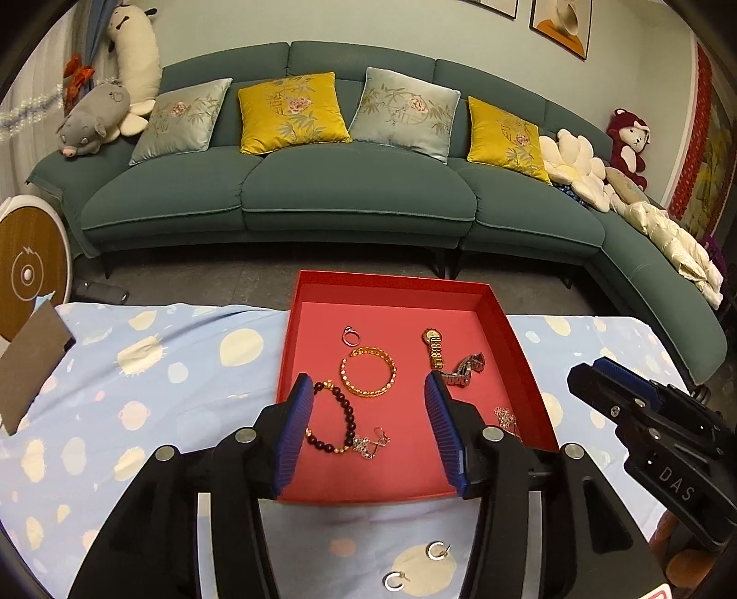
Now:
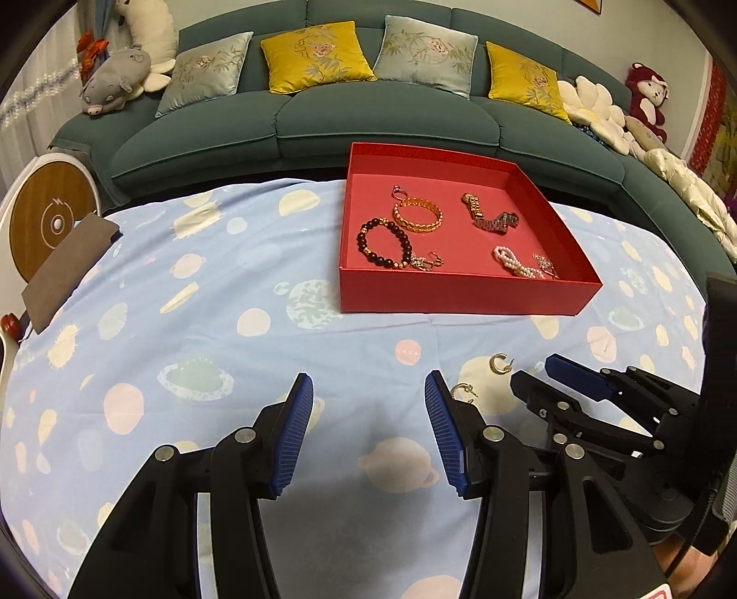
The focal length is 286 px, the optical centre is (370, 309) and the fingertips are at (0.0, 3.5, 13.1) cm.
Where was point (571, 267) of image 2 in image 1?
[535, 430]
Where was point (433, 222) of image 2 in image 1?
[384, 385]
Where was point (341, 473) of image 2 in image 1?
out of view
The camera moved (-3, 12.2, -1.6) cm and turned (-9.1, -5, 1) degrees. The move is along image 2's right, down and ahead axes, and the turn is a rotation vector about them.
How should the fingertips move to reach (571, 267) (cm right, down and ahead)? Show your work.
Same point in image 1: (535, 430)
Lens distortion: too large to triangulate
Depth by eye ≈ 24.2 cm
Right of the camera ≈ 21.0 cm
Down from the camera ≈ -4.3 cm
Offset = (right, down, depth) - fingertips = (21.0, -4.3, 24.2) - (0.0, 3.5, 13.1) = (21.0, -7.8, 11.1) cm
Between the fingers? no
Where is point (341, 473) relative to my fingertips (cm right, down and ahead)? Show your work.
Same point in image 1: out of view, so can't triangulate
Depth by eye ≈ 15.4 cm
Right of the camera ≈ -1.8 cm
Down from the camera ≈ 10.0 cm
Offset = (right, down, depth) - fingertips = (-1.8, 10.0, 15.4) - (0.0, 3.5, 13.1) = (-1.8, 6.5, 2.3) cm
Between the fingers? no
